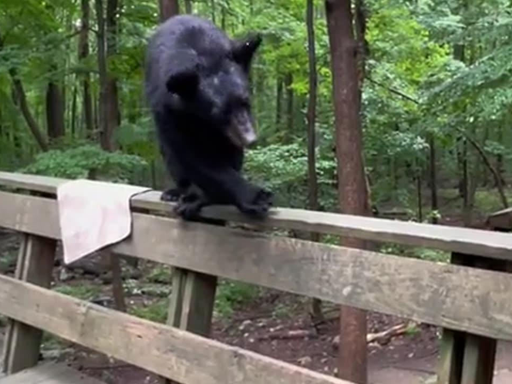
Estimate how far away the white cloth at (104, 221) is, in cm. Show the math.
Endpoints: (56, 189), (153, 189)
Physical size: about 32.9 cm
Size in the image = 153 - 56 = 97 px
Focal length: about 730 px
Depth = focal length * physical size / size in the image = 730 * 32.9 / 97 = 247.6 cm
